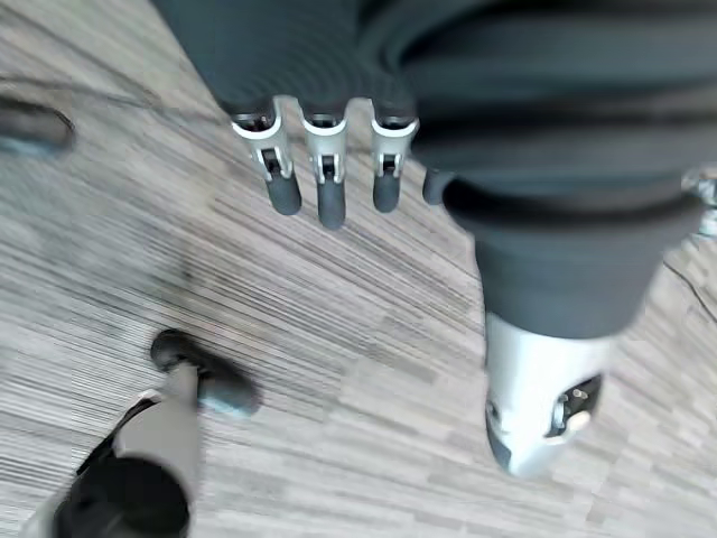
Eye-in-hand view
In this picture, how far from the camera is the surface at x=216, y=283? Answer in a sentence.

That's 0.548 metres.

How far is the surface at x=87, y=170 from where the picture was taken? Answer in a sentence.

The surface at x=87, y=170 sits about 0.466 metres away.

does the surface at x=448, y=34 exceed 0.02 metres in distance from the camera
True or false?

true

